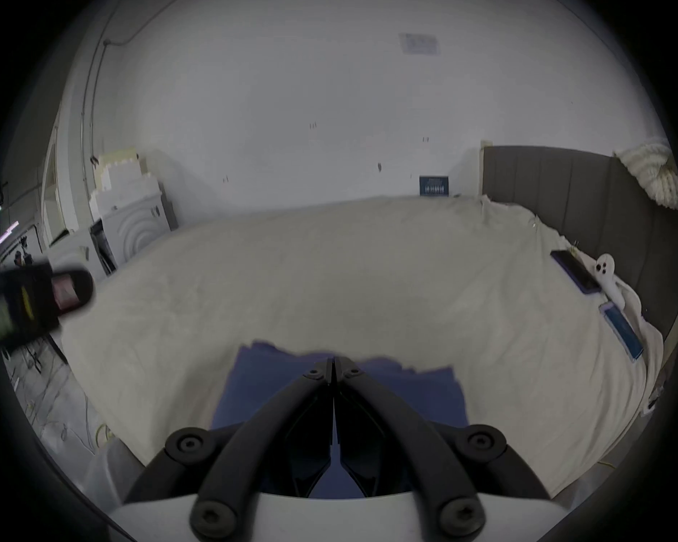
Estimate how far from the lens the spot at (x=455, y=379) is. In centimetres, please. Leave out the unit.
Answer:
18.2
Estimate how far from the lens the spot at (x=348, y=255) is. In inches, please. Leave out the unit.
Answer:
18.1
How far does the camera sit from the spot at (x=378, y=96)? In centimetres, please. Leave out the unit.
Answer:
81.8
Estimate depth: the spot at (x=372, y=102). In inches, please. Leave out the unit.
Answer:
33.1
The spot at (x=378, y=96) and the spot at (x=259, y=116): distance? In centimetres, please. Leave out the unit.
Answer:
68.8
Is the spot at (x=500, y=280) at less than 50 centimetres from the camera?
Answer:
Yes
